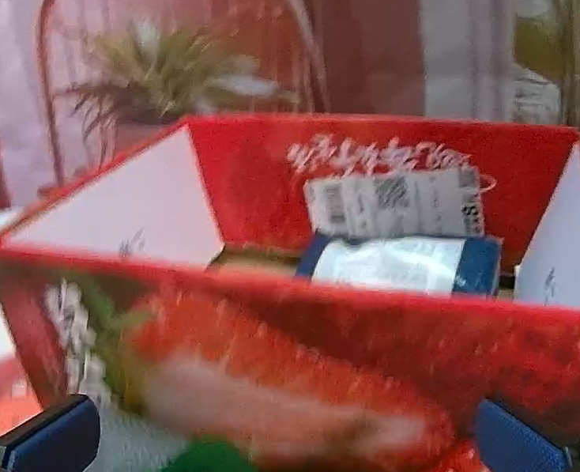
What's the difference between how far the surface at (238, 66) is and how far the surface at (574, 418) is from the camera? 17.9 in.
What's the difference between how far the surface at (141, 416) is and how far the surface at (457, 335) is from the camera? 3.6 in.
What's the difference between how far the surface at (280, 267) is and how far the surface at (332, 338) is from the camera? 10.0 in.
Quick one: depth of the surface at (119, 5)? 26.1 in.
